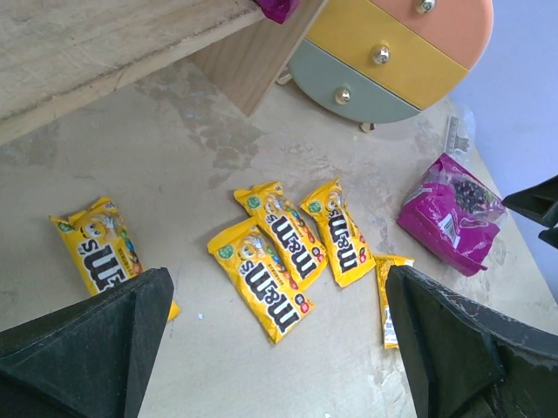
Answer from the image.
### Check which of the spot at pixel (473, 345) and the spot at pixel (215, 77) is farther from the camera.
The spot at pixel (215, 77) is more distant.

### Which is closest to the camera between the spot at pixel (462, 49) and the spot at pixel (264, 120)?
I'd say the spot at pixel (462, 49).

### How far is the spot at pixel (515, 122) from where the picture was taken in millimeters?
The spot at pixel (515, 122) sits about 687 mm away.

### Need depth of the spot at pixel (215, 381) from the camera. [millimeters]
342 mm or so.

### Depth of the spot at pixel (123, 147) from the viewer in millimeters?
It's roughly 394 mm from the lens.

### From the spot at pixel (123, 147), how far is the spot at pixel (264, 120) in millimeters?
Looks like 184 mm.

